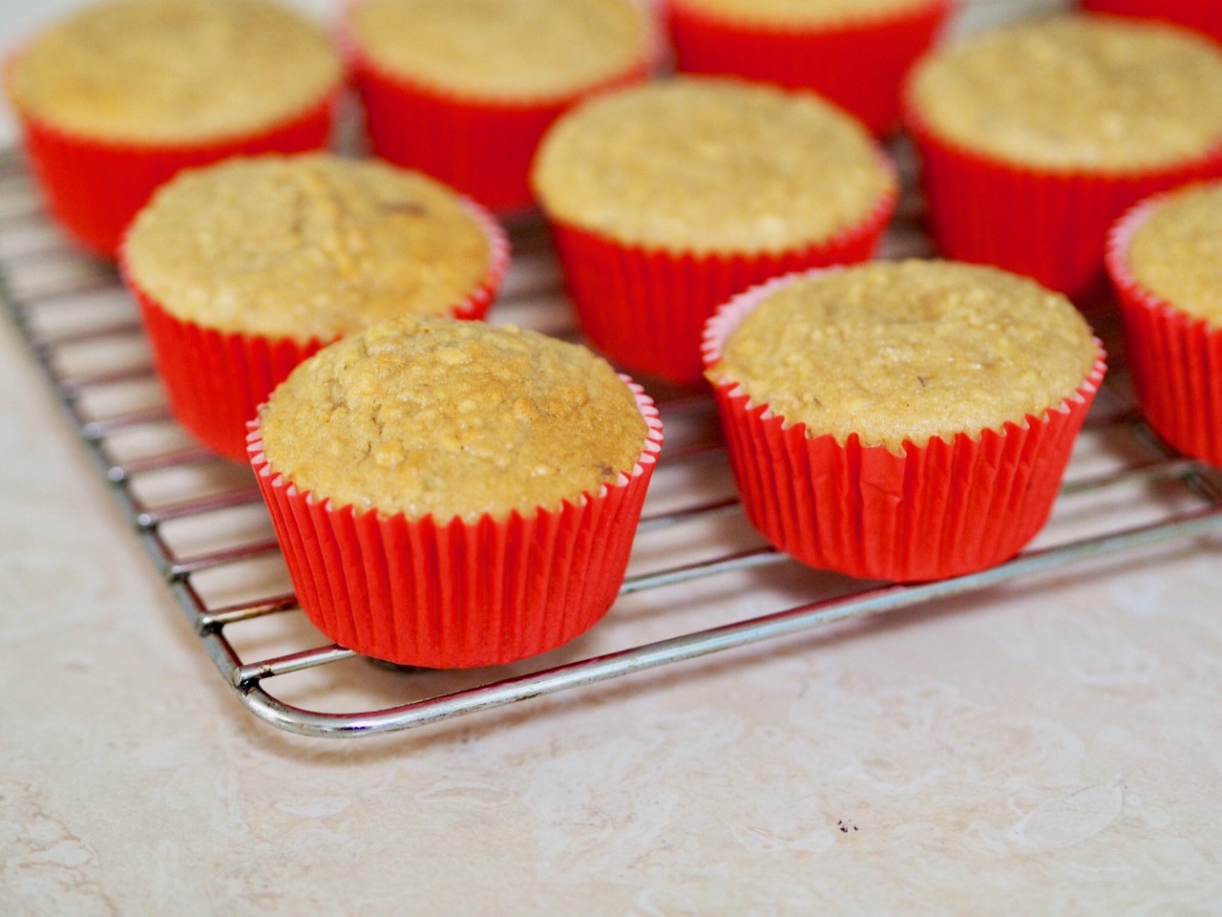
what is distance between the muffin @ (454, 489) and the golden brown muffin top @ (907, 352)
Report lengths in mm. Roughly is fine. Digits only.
87

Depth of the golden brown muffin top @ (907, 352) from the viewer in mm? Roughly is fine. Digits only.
379

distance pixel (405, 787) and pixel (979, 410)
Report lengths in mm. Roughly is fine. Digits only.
118

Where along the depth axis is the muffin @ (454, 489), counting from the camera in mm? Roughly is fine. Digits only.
348

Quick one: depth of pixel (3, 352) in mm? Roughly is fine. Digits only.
476

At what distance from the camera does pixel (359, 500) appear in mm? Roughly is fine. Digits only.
350

